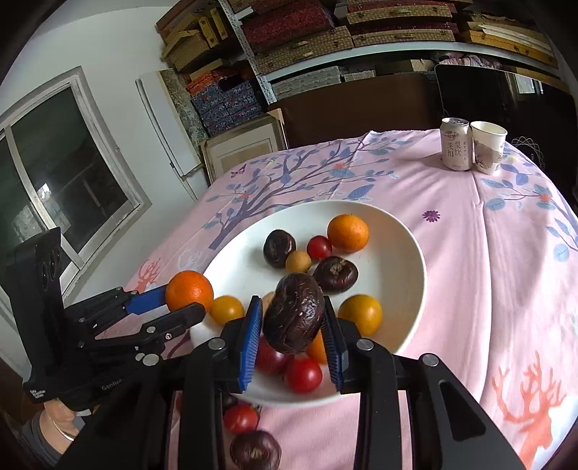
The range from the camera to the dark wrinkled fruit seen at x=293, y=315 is 3.8 in.
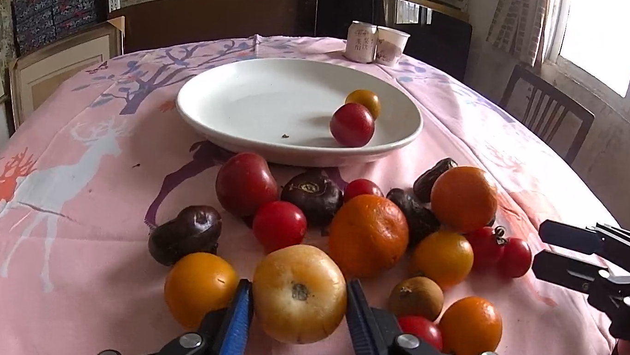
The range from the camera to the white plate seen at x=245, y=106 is 11.6 in.
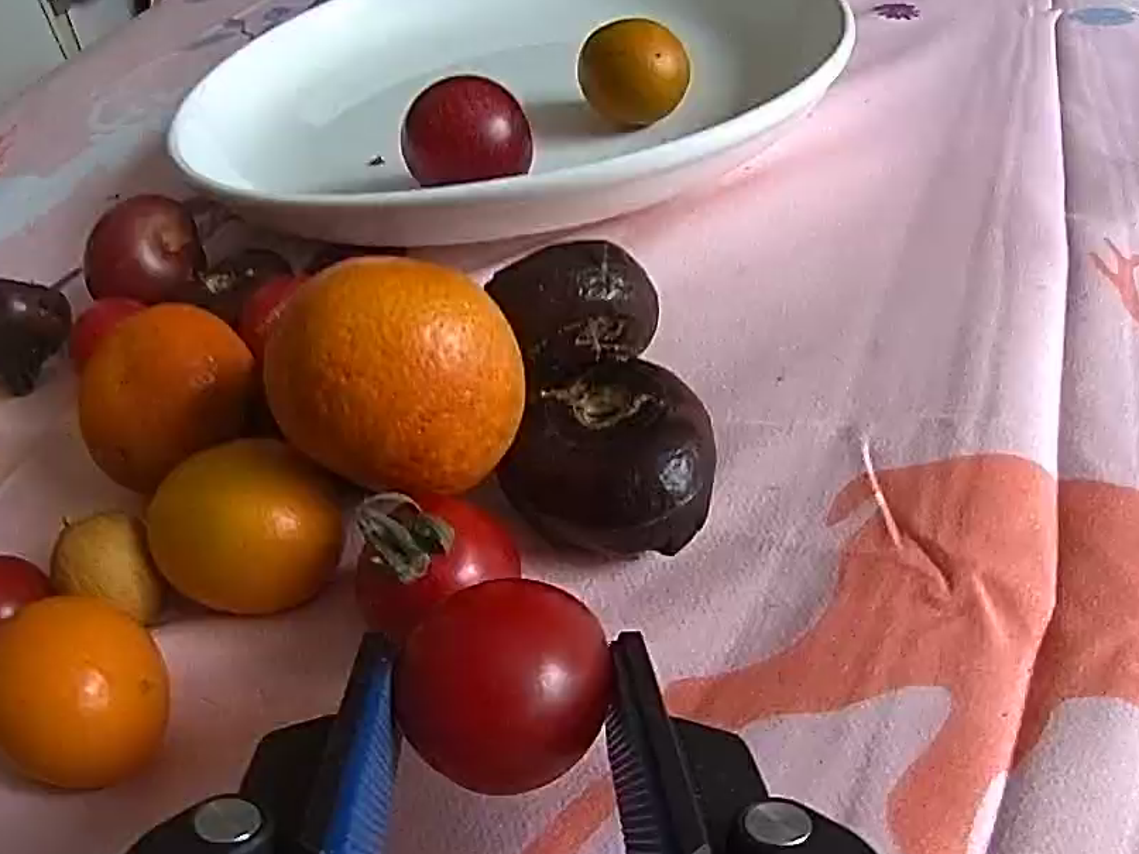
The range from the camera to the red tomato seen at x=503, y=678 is 4.3 in.
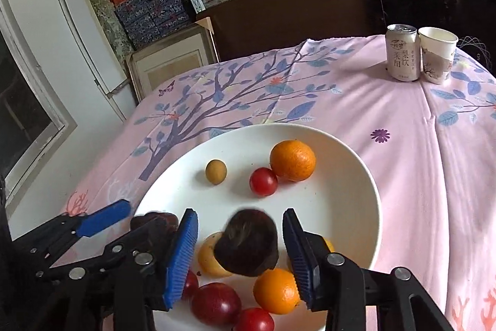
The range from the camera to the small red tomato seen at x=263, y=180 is 9.3 in.
